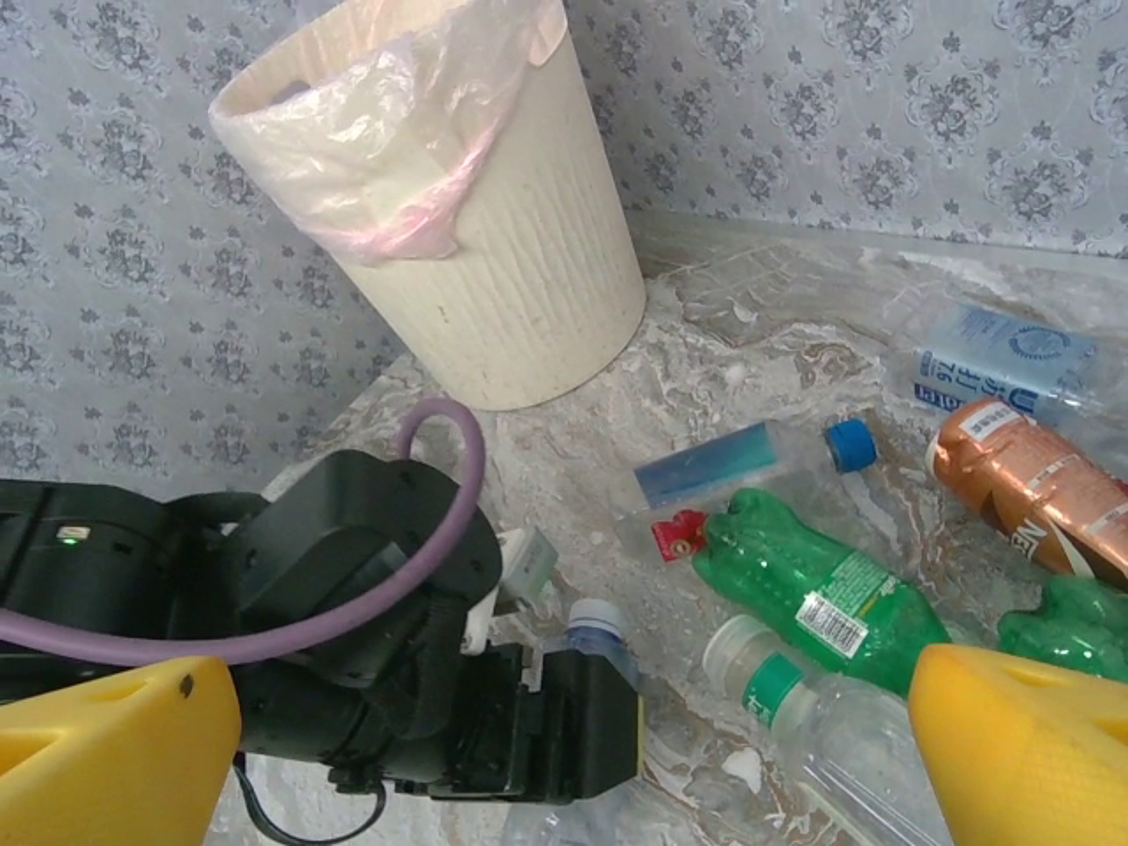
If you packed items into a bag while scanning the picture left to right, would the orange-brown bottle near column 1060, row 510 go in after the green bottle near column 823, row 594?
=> yes
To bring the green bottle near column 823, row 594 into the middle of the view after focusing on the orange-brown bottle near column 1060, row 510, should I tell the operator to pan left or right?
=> left
